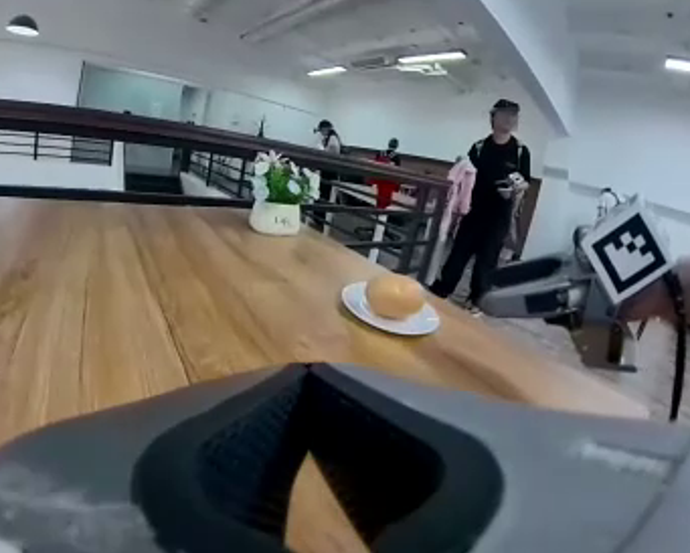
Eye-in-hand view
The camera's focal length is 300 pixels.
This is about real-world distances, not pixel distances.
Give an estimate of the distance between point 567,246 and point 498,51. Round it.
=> 3.4 metres
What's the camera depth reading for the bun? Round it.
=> 0.4 metres
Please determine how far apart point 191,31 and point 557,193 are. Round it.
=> 7.1 metres
